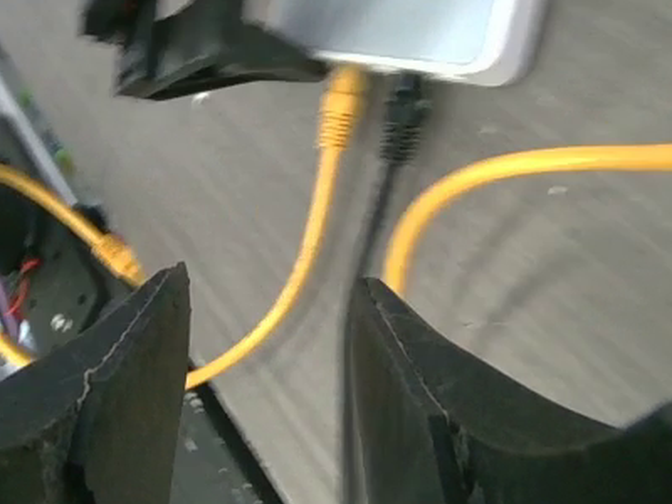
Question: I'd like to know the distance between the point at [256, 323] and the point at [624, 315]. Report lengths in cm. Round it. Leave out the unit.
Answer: 16

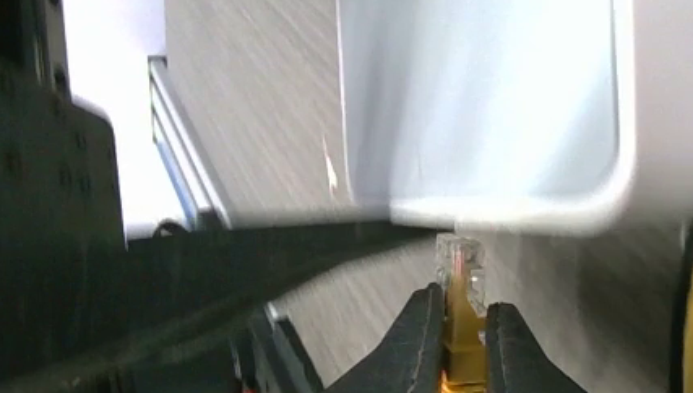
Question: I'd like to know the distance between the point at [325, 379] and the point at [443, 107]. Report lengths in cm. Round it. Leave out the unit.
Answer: 20

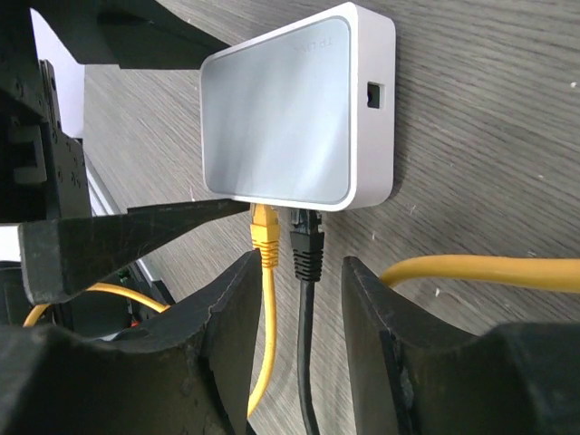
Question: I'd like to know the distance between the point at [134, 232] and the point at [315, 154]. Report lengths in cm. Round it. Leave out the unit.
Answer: 7

